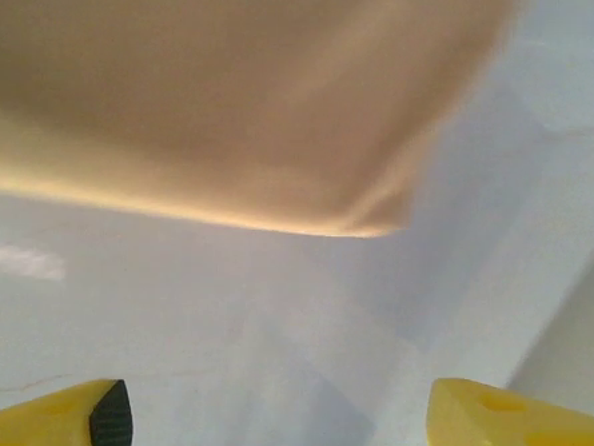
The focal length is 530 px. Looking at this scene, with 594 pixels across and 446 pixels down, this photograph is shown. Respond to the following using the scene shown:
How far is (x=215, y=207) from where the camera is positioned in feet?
0.672

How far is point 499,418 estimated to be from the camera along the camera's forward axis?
7.6cm

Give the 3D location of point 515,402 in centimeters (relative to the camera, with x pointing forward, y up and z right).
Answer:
(8.1, -2.7, 3.3)

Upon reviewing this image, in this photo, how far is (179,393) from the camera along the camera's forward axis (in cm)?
24.5

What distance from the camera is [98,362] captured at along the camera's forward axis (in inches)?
8.06

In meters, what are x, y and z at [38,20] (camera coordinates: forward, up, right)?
(0.134, 0.054, -0.069)

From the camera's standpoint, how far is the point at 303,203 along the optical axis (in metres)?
0.236

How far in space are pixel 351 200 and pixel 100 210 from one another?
4.93 inches

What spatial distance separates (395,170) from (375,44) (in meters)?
0.071

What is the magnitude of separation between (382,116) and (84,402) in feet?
0.640

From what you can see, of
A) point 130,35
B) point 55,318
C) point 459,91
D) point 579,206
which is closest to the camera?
point 130,35

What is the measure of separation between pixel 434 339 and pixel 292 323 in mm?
167

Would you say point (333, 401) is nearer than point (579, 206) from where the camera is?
Yes

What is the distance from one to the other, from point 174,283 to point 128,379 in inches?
1.90

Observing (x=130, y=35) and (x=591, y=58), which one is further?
(x=591, y=58)

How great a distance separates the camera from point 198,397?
0.256 m

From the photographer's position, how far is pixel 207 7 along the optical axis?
163mm

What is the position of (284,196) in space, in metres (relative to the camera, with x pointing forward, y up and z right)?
(0.227, 0.011, -0.005)

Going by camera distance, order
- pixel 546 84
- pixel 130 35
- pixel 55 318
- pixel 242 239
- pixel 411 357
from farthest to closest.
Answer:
pixel 411 357 → pixel 546 84 → pixel 242 239 → pixel 55 318 → pixel 130 35

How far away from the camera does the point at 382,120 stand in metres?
0.245

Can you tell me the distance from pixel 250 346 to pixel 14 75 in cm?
17.1

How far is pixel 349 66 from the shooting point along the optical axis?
21.5cm

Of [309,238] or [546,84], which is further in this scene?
[546,84]
